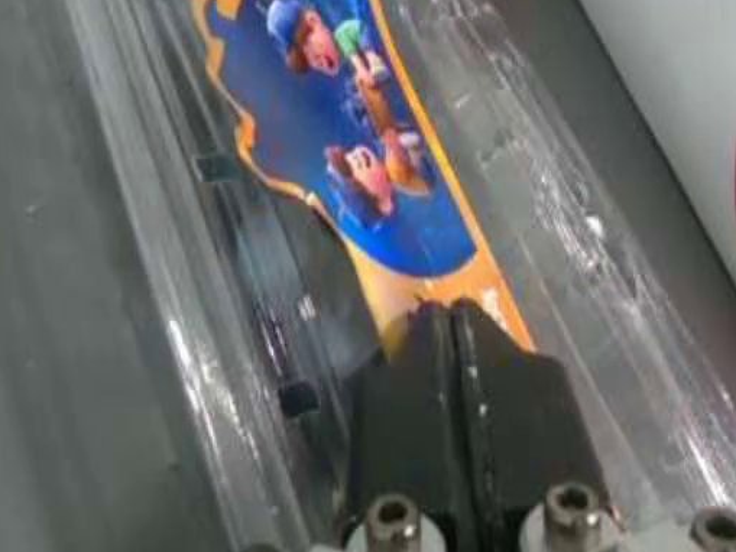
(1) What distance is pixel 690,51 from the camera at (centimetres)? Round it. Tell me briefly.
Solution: 27 centimeters.
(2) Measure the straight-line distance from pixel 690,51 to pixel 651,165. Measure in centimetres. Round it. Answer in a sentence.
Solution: I'd say 4 centimeters.
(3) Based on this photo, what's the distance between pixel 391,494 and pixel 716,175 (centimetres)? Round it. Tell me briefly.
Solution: Best guess: 21 centimeters.
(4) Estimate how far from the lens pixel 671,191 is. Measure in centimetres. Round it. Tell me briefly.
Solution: 28 centimeters, roughly.
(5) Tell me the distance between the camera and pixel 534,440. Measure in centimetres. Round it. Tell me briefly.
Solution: Roughly 11 centimeters from the viewpoint.
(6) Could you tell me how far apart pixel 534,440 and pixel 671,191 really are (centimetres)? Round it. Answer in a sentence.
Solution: I get 20 centimeters.
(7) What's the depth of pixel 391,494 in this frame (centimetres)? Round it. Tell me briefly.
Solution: Depth: 10 centimeters.
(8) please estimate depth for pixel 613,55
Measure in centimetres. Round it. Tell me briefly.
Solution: Roughly 30 centimeters from the viewpoint.
